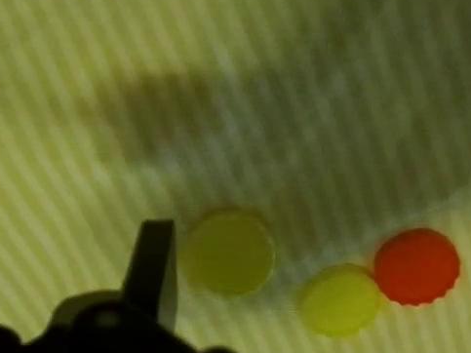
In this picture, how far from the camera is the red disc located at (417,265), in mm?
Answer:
266 millimetres, roughly.
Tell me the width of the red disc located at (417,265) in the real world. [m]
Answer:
roughly 0.032 metres
